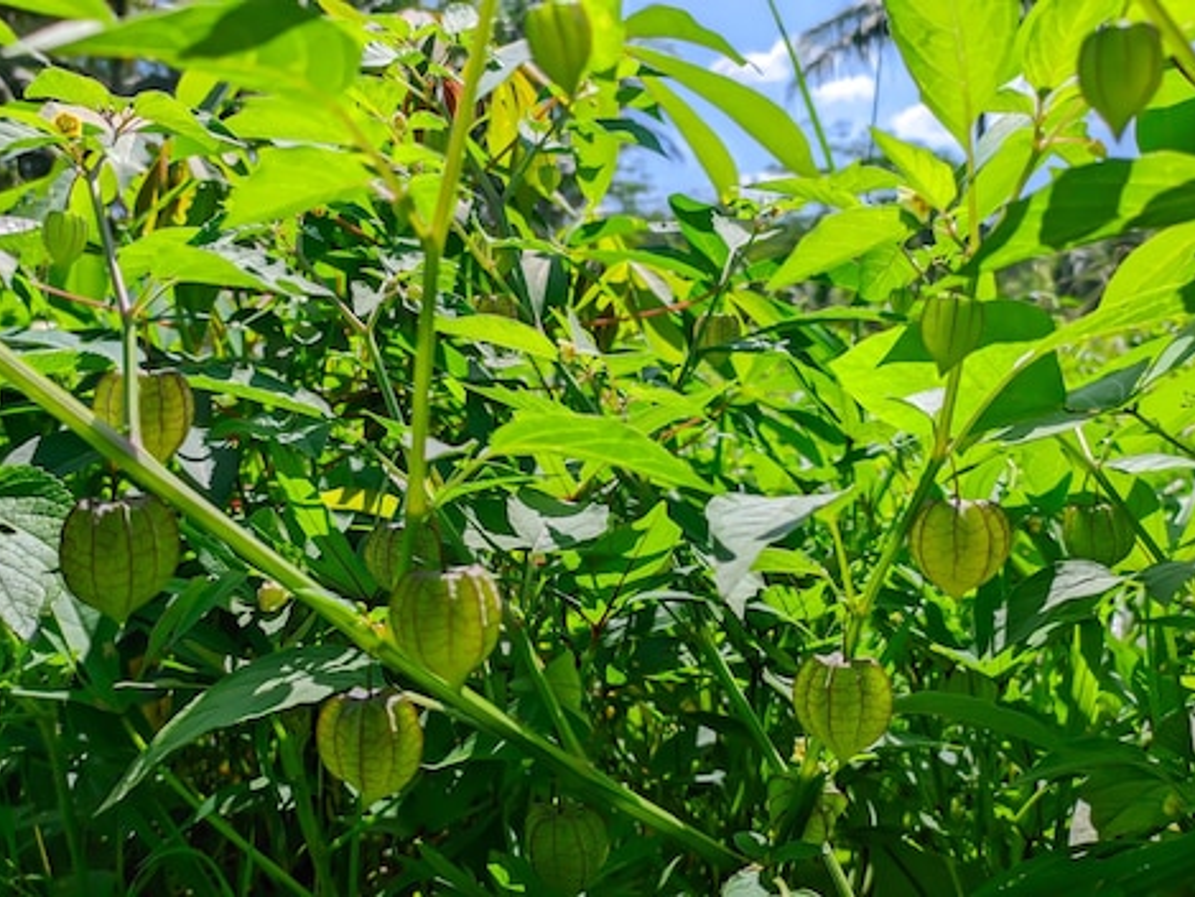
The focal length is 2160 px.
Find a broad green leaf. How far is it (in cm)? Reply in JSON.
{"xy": [1112, 205], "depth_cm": 33.7}
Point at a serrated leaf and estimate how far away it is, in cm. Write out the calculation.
Location: (250, 702)
Edges: (103, 801), (357, 651)
Size in the image = sqrt((357 - 103)**2 + (801 - 651)**2) = 295 px
Physical size ~ 6.0 cm
Distance from the camera = focal length * physical size / size in the image = 2160 * 6.0 / 295 = 43.9 cm
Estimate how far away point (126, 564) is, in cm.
44.0
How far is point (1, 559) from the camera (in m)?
0.45
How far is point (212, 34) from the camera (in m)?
0.30
